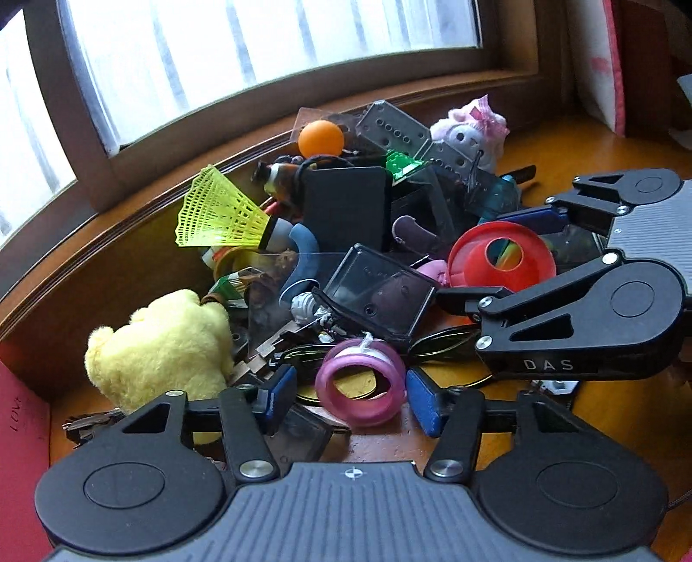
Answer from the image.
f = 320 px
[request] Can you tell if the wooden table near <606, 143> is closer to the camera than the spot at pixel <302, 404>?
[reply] no
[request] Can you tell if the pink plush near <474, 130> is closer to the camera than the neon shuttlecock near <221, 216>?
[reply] no
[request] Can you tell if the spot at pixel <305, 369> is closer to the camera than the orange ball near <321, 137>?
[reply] yes
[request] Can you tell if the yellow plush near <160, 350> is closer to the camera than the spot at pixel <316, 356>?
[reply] yes
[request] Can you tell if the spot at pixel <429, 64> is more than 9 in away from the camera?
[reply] yes
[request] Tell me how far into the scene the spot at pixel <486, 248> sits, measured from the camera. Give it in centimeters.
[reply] Maybe 18.0 cm.
